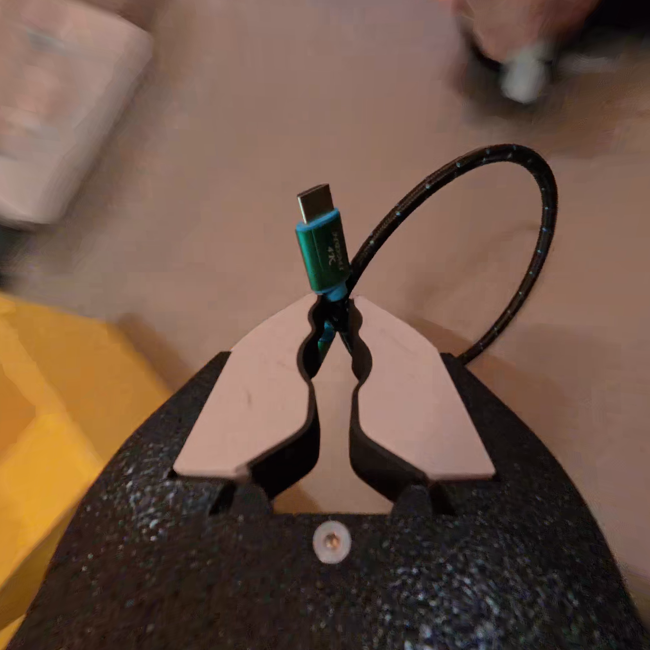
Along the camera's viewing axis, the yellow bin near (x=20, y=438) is 302 millimeters out.
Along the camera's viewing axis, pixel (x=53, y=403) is 171 millimeters out.
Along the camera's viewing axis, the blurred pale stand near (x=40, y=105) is 337 millimeters out.
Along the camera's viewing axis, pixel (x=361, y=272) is 136 millimeters out.
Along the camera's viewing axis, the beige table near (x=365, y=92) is 258 millimeters out.
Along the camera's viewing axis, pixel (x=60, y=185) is 326 millimeters out.
